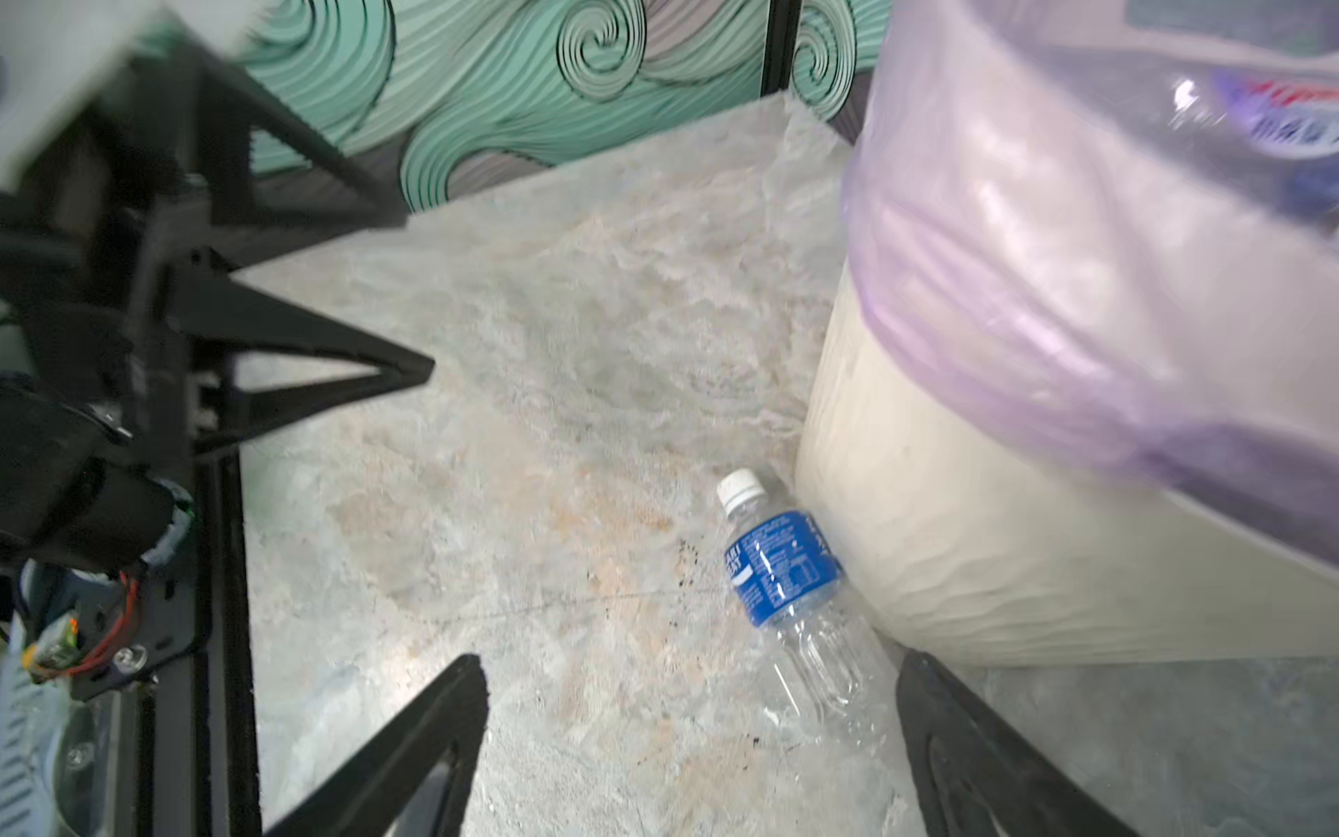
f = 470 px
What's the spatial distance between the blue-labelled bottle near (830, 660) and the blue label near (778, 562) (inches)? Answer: From the blue-labelled bottle near (830, 660) to the blue label near (778, 562) it is 3.4in.
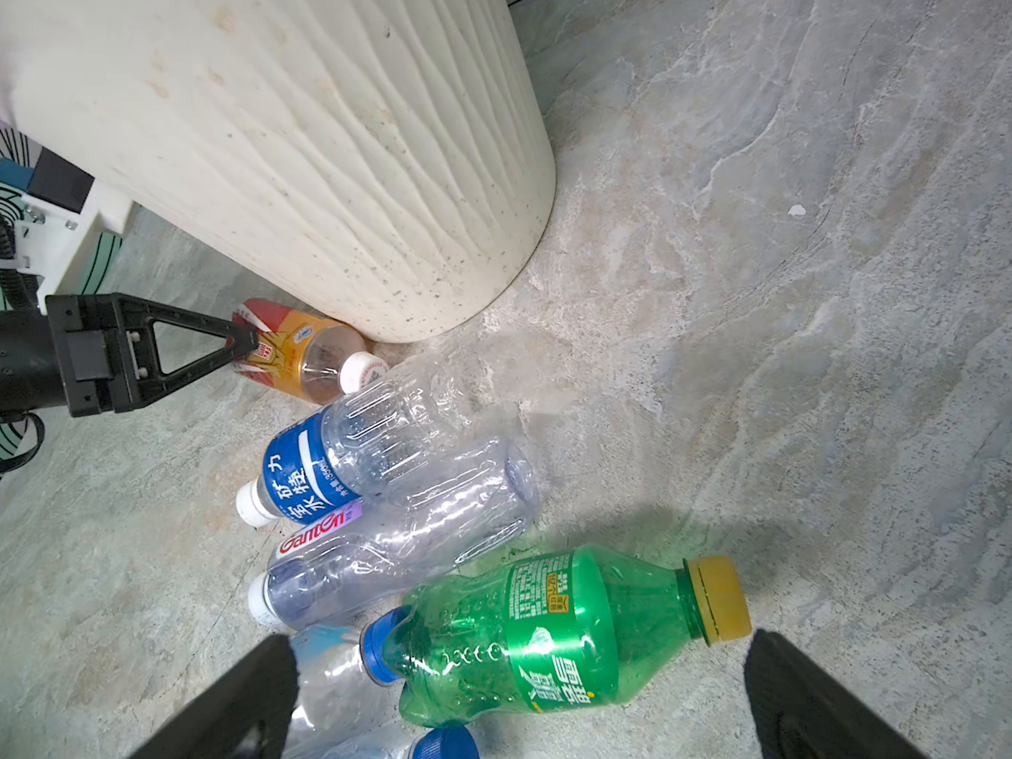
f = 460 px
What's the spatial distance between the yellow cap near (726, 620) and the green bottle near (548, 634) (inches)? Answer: From the yellow cap near (726, 620) to the green bottle near (548, 634) it is 2.7in.
